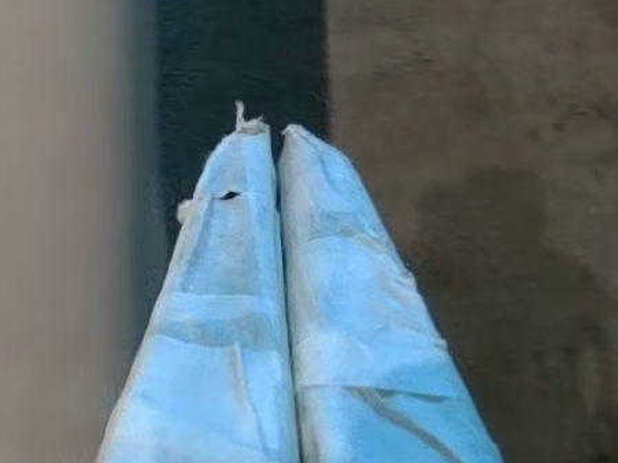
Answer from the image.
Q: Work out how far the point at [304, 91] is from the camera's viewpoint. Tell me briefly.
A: Its depth is about 68.9 cm.
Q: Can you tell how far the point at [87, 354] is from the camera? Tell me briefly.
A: The camera is 22.4 cm from the point at [87, 354].
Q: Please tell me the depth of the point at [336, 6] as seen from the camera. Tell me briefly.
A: The camera is 70.0 cm from the point at [336, 6].
